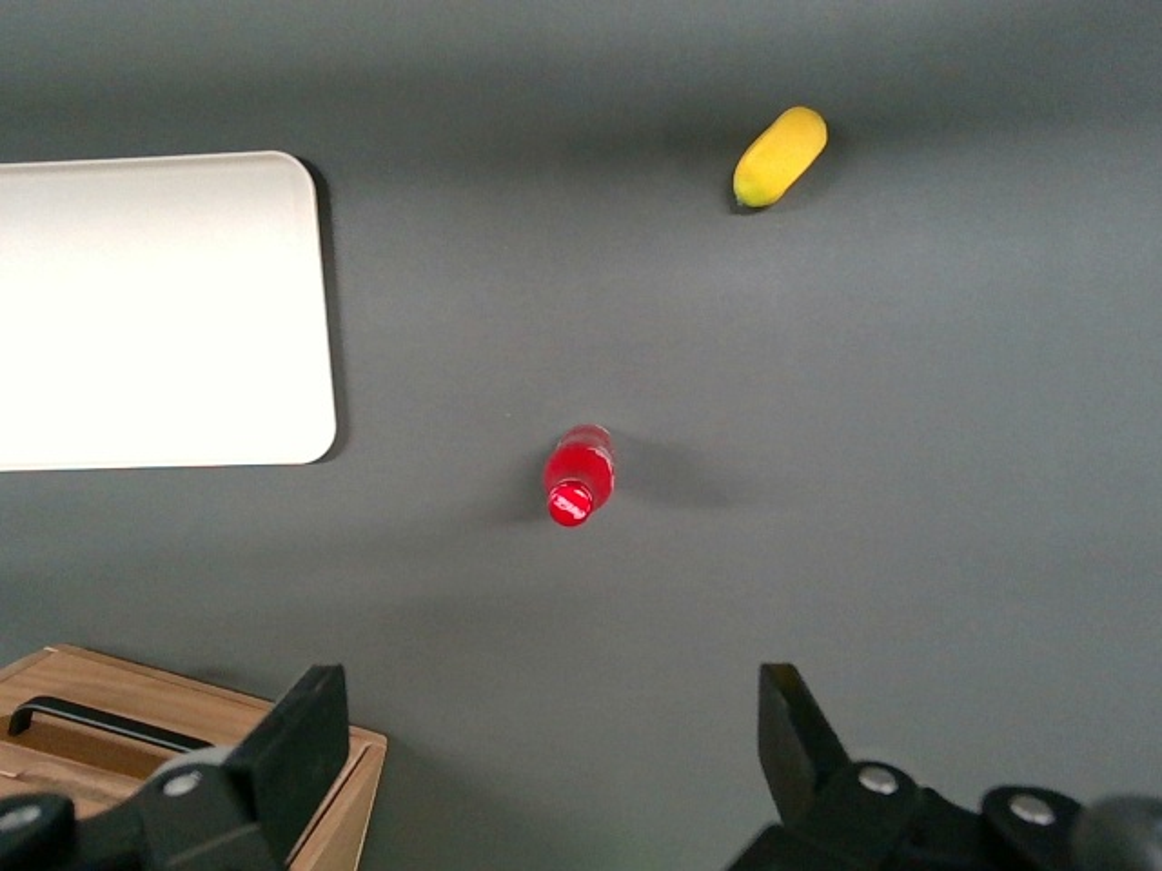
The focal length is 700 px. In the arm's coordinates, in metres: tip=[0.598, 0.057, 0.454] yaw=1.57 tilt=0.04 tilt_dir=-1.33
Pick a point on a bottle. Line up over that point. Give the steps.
Bottle: pixel (581, 474)
Going straight down, the gripper lands at: (601, 423)
Offset right in the image ≈ -0.009 m
Offset up in the image ≈ -0.015 m
Image right, in the arm's axes = (cos(yaw), sin(yaw)) = (cos(1.57), sin(1.57)) = (0.001, 1.000)
Image up, in the arm's axes = (-sin(yaw), cos(yaw)) = (-1.000, 0.001)
Move = offset right × image right + offset up × image up = -0.009 × (0.001, 1.000) + (-0.015) × (-1.000, 0.001) = (0.015, -0.009) m
Target = tip + move = (0.598, 0.057) + (0.015, -0.009) = (0.613, 0.048) m
Length of the move = √(0.015² + (-0.009)²) = 0.017 m
Lined up to begin with (within 0.02 m)? 0.017 < 0.02, so yes
